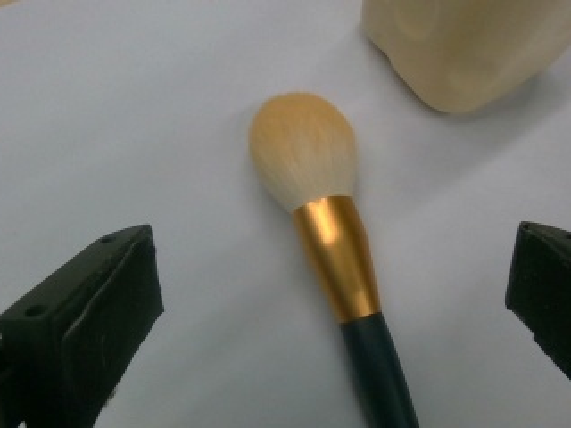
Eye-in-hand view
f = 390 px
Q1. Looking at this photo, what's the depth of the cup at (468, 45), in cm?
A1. 14.2 centimetres from the camera.

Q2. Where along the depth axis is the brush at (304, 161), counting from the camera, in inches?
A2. Roughly 5.7 inches.

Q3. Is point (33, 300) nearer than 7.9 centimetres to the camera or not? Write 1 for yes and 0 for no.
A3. 1

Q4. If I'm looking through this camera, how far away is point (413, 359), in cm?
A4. Around 15.1 centimetres.

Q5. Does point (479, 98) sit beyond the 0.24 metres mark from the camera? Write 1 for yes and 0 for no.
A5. 0

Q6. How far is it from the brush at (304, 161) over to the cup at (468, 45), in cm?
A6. Around 7.5 centimetres, point to point.

